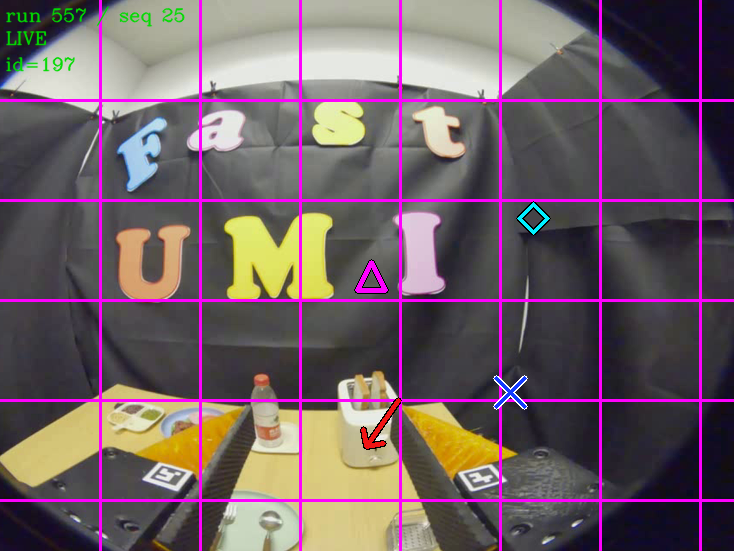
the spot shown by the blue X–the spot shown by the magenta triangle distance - 71 cm
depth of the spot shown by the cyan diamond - 81 cm
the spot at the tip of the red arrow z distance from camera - 44 cm
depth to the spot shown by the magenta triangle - 87 cm
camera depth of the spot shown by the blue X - 84 cm
